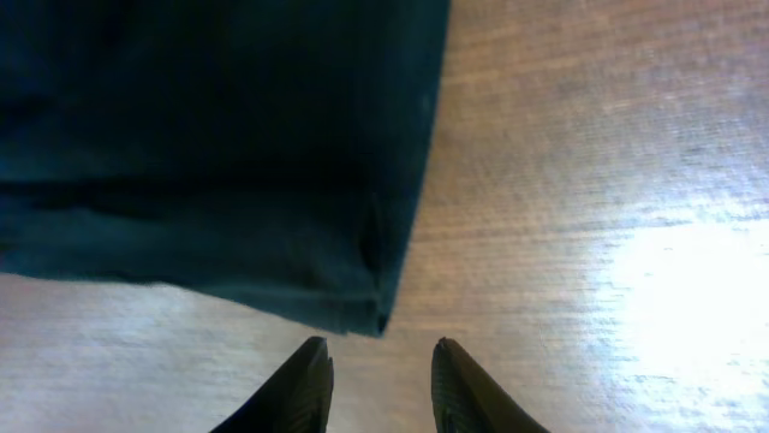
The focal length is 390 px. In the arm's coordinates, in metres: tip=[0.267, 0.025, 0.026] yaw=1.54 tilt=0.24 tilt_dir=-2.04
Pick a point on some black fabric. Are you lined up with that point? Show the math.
Black fabric: at (218, 122)
Spot straight below the gripper: (405, 285)
Offset right in the picture ≈ -0.064 m
Offset up in the picture ≈ 0.051 m
Picture right, in the arm's axes = (cos(yaw), sin(yaw)) = (cos(1.54), sin(1.54)) = (0.031, 1.000)
Picture up, in the arm's axes = (-sin(yaw), cos(yaw)) = (-1.000, 0.031)
Move = offset right * picture right + offset up * picture up = -0.064 * (0.031, 1.000) + 0.051 * (-1.000, 0.031) = (-0.053, -0.062) m
Goal = tip + move = (0.267, 0.025) + (-0.053, -0.062) = (0.214, -0.037) m
Length of the move = sqrt((-0.053)^2 + (-0.062)^2) = 0.082 m
Lined up (within 0.02 m)? 0.082 >= 0.02, so no
